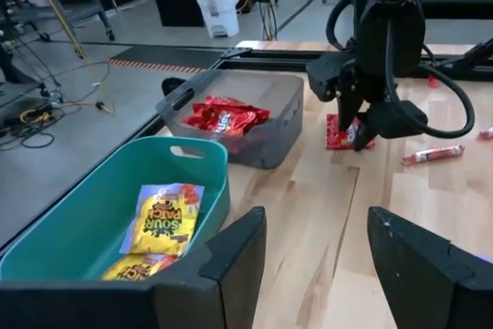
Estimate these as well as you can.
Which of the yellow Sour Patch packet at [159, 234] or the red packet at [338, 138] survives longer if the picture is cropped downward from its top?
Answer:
The yellow Sour Patch packet.
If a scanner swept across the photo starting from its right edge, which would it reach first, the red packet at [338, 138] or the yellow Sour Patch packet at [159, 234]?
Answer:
The red packet.
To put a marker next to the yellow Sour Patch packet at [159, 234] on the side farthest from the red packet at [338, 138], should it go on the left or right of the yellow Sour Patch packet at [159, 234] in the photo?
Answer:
Left.
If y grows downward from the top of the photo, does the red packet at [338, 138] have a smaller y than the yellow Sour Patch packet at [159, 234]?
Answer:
Yes.
